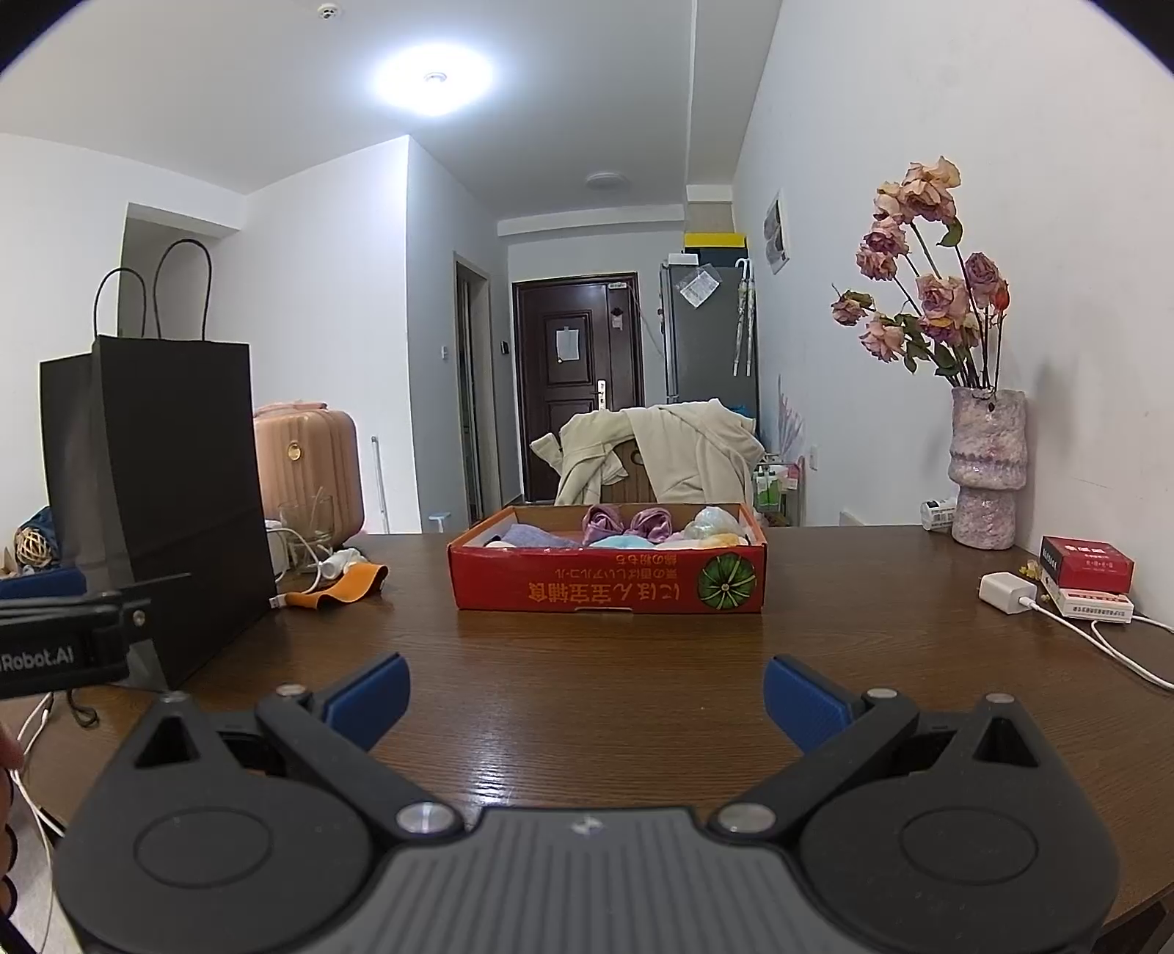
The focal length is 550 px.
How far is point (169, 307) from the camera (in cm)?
291.5
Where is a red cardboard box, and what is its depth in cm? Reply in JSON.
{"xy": [540, 581], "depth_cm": 54.7}
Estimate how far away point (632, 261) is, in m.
4.520
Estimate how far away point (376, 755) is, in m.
0.321
